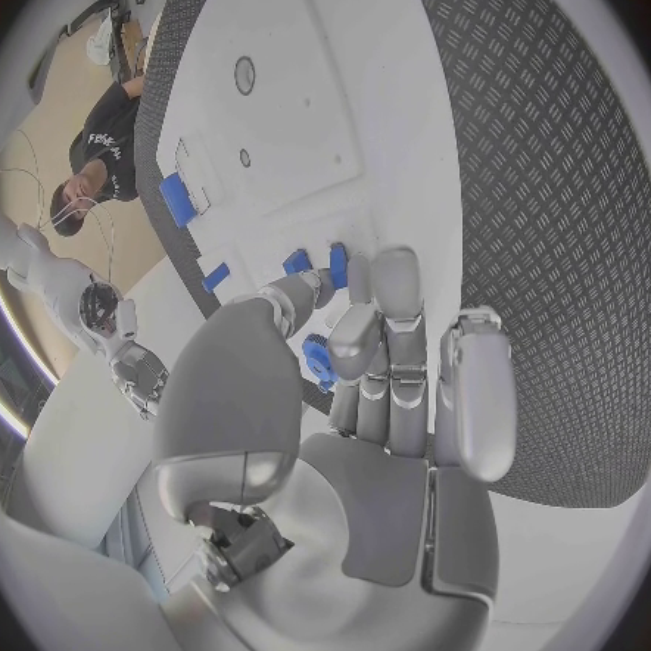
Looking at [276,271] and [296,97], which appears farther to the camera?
[276,271]

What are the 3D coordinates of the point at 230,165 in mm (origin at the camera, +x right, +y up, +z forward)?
(-88, 119, 151)

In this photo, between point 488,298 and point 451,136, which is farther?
point 488,298

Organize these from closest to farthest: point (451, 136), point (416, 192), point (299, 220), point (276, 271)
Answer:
point (451, 136) < point (416, 192) < point (299, 220) < point (276, 271)

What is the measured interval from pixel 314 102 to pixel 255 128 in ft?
0.17

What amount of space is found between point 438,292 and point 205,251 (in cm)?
32.5

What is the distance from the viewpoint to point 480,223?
81 mm

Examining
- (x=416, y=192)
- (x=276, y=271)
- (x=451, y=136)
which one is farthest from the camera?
(x=276, y=271)

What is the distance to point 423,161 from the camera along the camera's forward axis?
0.08 m

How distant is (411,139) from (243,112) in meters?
0.12

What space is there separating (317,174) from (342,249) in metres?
0.04

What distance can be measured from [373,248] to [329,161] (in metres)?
0.05

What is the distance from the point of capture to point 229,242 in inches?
8.63

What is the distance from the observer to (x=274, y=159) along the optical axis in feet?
0.38

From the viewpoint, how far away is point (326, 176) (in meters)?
0.10

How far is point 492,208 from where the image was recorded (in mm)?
74

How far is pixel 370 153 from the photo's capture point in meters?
0.09

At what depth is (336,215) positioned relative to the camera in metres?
0.12

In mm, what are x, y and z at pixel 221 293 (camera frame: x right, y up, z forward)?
(-170, 41, 299)

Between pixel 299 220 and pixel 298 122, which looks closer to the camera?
pixel 298 122

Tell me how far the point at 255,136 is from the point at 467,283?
16.1 centimetres

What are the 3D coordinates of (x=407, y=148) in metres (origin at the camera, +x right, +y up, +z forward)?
(0.041, 0.070, 0.079)

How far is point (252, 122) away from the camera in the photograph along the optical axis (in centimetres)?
10.7
